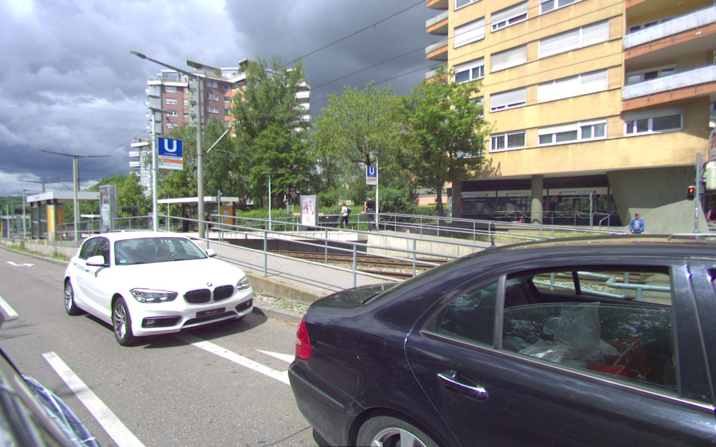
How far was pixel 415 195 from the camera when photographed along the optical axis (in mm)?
69420

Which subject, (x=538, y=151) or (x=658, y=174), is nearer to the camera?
(x=658, y=174)

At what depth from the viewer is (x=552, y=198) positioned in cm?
2785

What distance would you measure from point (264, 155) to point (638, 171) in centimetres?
4304

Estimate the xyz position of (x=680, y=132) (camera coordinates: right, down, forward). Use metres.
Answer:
(17.06, -4.58, 19.39)

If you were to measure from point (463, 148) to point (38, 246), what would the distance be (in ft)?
95.3

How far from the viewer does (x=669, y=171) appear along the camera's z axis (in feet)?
67.9

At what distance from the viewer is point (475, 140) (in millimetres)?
23434

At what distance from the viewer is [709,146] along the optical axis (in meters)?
18.6

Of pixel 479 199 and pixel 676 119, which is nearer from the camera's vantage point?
pixel 676 119

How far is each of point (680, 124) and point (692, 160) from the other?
2.51 m

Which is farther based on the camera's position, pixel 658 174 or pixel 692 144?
pixel 658 174

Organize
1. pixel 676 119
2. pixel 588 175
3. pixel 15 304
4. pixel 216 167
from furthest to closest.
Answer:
1. pixel 216 167
2. pixel 588 175
3. pixel 676 119
4. pixel 15 304

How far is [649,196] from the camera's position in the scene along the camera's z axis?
2131 centimetres

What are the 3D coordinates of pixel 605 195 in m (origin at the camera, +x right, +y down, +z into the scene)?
(17.30, -1.79, 25.41)

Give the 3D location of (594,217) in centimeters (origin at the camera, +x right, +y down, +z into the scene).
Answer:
(1441, -28, 2219)

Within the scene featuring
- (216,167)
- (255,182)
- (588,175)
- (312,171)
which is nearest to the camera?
(588,175)

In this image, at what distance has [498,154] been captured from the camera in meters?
26.2

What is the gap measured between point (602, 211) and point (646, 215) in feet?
13.1

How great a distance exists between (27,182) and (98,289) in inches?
2926

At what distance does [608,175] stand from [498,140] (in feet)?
24.7

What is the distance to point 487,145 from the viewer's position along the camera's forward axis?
2670 centimetres

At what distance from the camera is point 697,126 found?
746 inches
